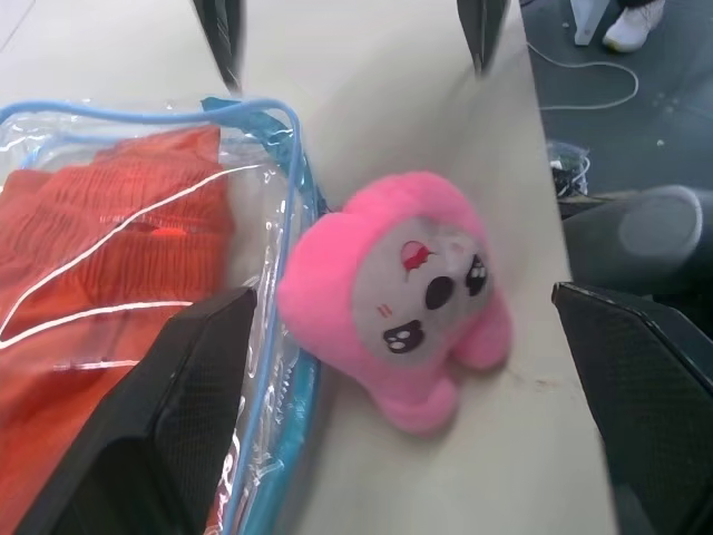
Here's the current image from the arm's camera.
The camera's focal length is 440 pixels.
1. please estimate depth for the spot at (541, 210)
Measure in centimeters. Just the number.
24.8
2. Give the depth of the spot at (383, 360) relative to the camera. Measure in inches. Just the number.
5.8
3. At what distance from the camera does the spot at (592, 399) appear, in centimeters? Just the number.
8.4
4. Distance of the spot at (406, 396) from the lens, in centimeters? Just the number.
16.4
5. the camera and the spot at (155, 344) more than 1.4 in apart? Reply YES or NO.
YES
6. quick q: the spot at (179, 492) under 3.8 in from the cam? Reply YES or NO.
YES
